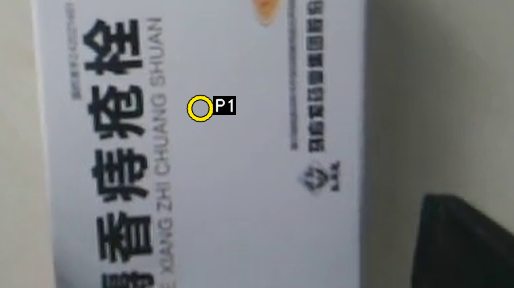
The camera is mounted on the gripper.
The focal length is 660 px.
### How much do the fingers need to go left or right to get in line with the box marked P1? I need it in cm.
0.2 to the left

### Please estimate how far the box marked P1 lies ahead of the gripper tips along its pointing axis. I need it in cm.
0.5

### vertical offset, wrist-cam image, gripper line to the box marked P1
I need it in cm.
2.4 up

